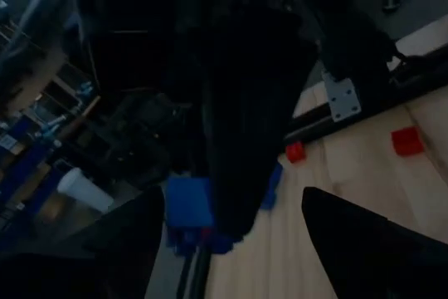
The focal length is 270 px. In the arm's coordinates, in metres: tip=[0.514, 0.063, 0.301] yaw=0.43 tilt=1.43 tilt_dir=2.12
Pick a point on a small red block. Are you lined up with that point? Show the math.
Small red block: pixel (408, 145)
Spot straight below the gripper: (240, 199)
Gap right in the picture ~ 0.130 m
Gap up in the picture ~ 0.244 m
Picture right, in the arm's axes = (cos(yaw), sin(yaw)) = (cos(0.43), sin(0.43)) = (0.909, 0.417)
Picture up, in the arm's axes = (-sin(yaw), cos(yaw)) = (-0.417, 0.909)
Move = gap right * picture right + gap up * picture up = 0.130 * (0.909, 0.417) + 0.244 * (-0.417, 0.909) = (0.016, 0.276) m
Goal = tip + move = (0.514, 0.063) + (0.016, 0.276) = (0.530, 0.339) m
Distance to move = sqrt(0.016**2 + 0.276**2) = 0.276 m
Lined up (within 0.02 m)? 0.276 >= 0.02, so no
